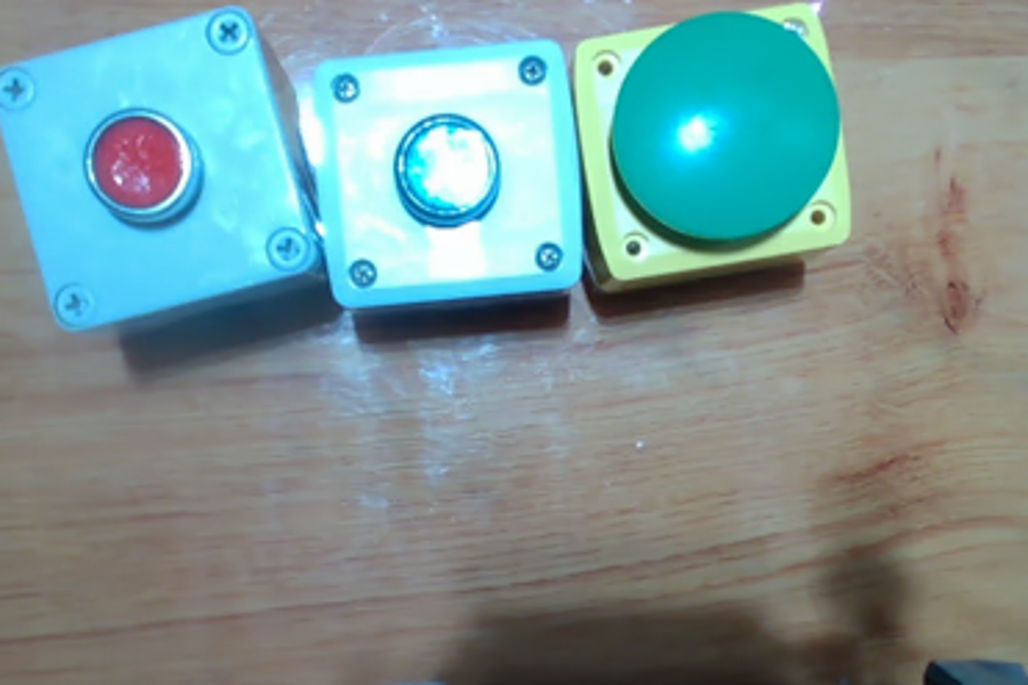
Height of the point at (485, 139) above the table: 3.2 inches.
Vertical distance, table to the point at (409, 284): 2.9 inches.
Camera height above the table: 16.7 inches.
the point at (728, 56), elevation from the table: 3.4 inches.
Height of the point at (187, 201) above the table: 3.5 inches.
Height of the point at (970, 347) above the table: 0.0 inches.
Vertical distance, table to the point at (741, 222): 3.4 inches.
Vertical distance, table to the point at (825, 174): 3.4 inches.
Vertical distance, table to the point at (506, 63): 2.9 inches.
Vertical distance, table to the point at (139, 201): 3.8 inches.
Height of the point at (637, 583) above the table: 0.0 inches.
